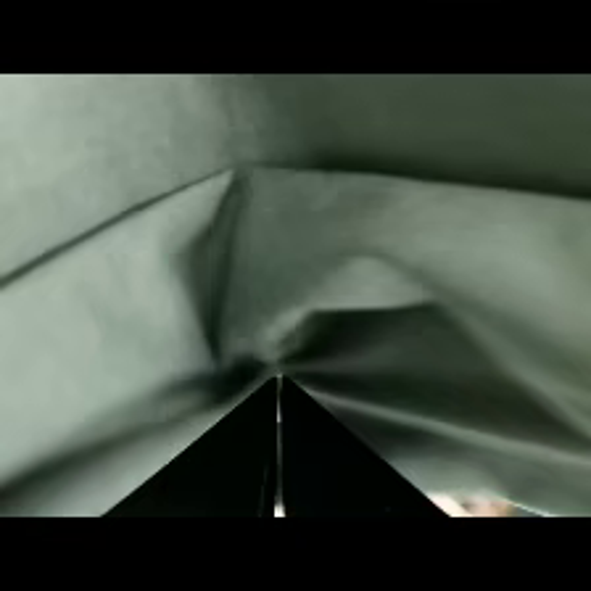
Prompt: Give the 3D distance separating point (199, 494) and point (186, 492). Tell me briefly.
Response: The vector from point (199, 494) to point (186, 492) has a length of 0.3 cm.

Prompt: what is distance of point (164, 481) to the camera
Tell me briefly.
Response: Point (164, 481) sits 11.6 cm from the camera.

Prompt: How far does point (164, 481) sit from point (170, 481)? Tell me briefly.
Response: The distance separating point (170, 481) and point (164, 481) is roughly 0.1 cm.

Prompt: What's the distance from my viewpoint to point (199, 494)? Tell me briefly.
Response: Point (199, 494) is at a depth of 11.0 cm.

Prompt: What's the distance from my viewpoint to point (186, 492)? Tell me briefly.
Response: Point (186, 492) has a depth from the camera of 11.2 cm.

